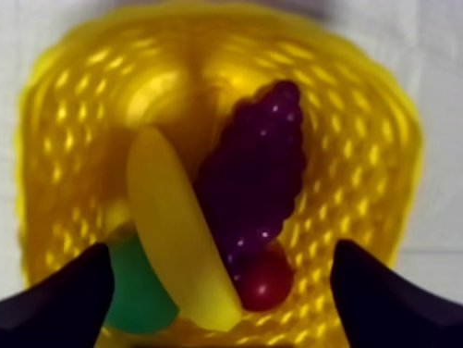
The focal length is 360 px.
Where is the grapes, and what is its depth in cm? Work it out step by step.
Pixel: (259, 176)
Opposite edges: (216, 147), (296, 195)
Size in pixels = sqrt((296 - 216)^2 + (195 - 147)^2) = 93 px
Physical size: about 5.5 cm
Depth = focal length * physical size / size in pixels = 360 * 5.5 / 93 = 21.3 cm
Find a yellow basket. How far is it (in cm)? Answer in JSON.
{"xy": [63, 139], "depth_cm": 15.3}
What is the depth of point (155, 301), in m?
0.199
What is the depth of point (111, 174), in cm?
21.9
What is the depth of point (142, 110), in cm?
22.2
